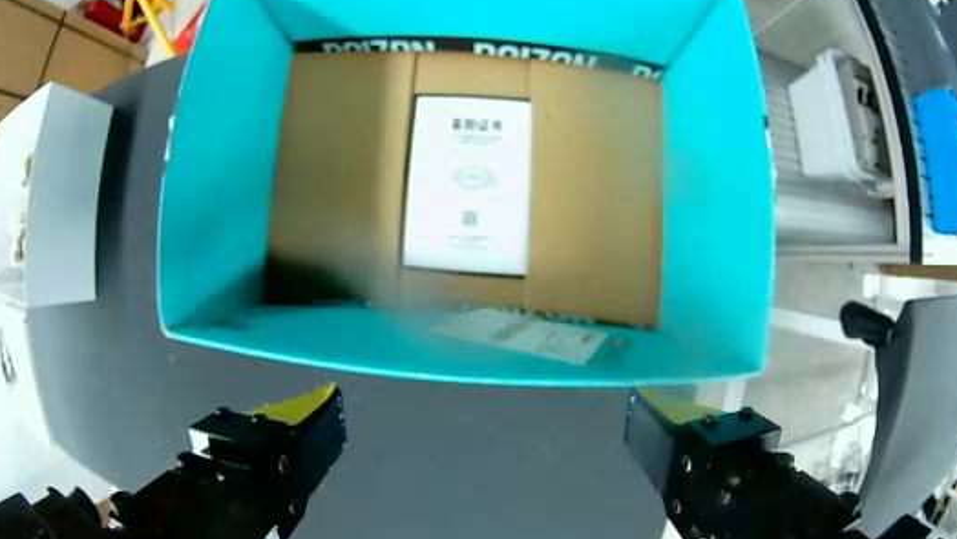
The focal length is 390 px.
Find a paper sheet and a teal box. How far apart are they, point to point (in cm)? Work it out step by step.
Paper sheet: pixel (472, 183), depth: about 34.5 cm
Teal box: pixel (205, 192), depth: about 23.4 cm
Difference across the image: about 20.1 cm
Depth difference = 34.5 - 23.4 = 11.1 cm
Distance = sqrt(difference across the image^2 + depth difference^2) = sqrt(20.1^2 + 11.1^2) = 23.0 cm
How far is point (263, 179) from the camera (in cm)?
32.1
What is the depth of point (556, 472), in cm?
35.2
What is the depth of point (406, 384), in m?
0.349
